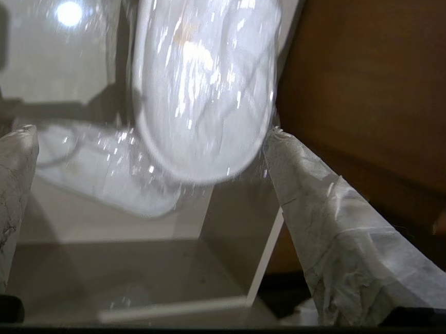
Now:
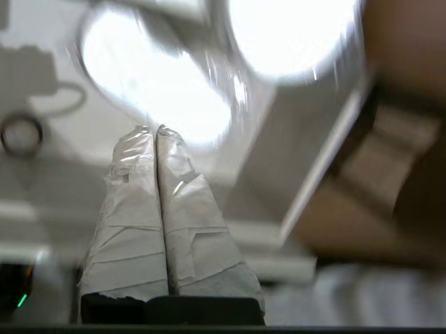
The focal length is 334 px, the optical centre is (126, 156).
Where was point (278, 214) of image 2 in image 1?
[244, 285]
